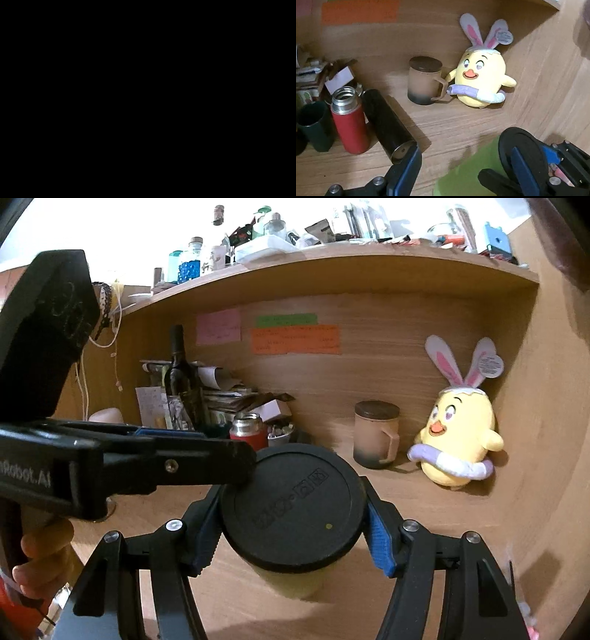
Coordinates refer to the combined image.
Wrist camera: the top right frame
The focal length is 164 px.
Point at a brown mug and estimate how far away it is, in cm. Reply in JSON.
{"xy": [424, 83], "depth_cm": 41.0}
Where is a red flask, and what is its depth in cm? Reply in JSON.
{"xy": [349, 121], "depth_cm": 21.9}
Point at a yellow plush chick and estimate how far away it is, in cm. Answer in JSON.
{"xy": [480, 81], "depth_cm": 43.7}
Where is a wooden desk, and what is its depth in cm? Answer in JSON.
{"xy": [345, 170], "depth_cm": 22.9}
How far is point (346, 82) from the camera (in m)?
0.300
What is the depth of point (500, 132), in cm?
44.7
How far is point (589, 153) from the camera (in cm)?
30.2
